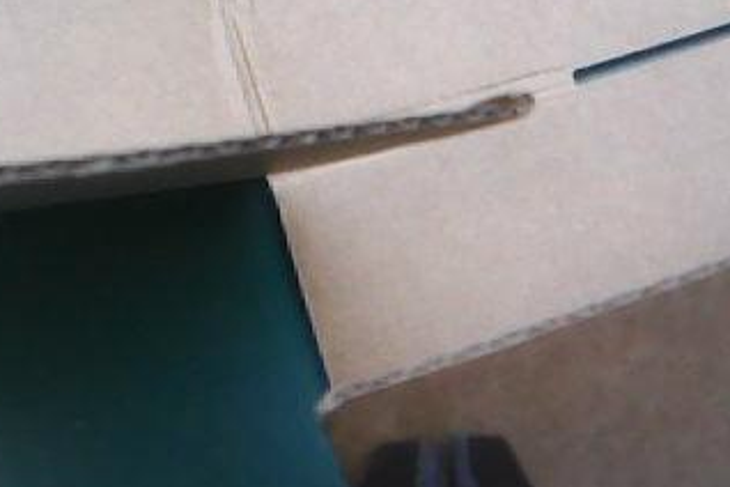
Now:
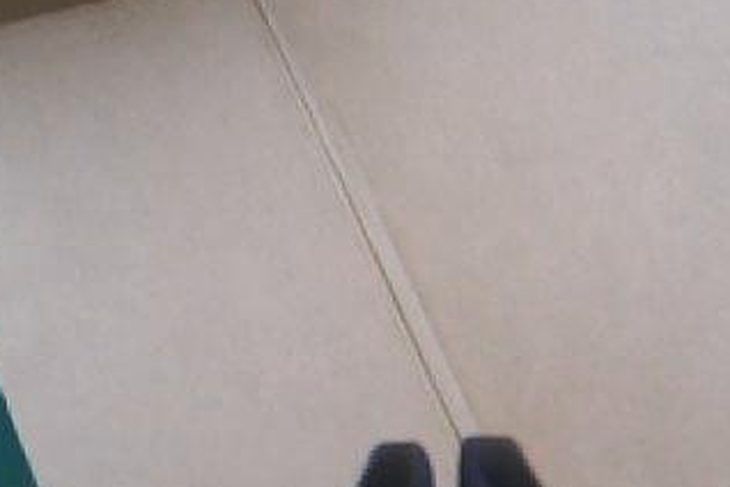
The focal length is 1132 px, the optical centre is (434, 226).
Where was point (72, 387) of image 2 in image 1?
out of view
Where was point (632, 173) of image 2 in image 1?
out of view
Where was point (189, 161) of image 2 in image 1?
out of view
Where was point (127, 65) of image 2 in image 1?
out of view
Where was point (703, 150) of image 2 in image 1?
out of view
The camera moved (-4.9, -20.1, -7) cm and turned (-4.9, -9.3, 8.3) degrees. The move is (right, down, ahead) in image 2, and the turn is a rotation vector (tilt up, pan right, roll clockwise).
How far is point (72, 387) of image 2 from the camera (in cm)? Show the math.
Match in image 1: out of view, so can't triangulate
Depth ≈ 32.4 cm
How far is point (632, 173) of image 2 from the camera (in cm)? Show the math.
Match in image 1: out of view, so can't triangulate
Depth ≈ 30.6 cm
